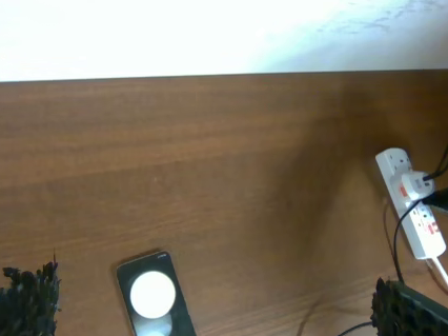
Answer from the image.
The phone lies to the gripper's left.
Depth-wise, along the approach, the phone lies in front of the fingers by 22.7cm.
According to the wrist camera, the phone sits relative to the claw's center line at 28.1cm down.
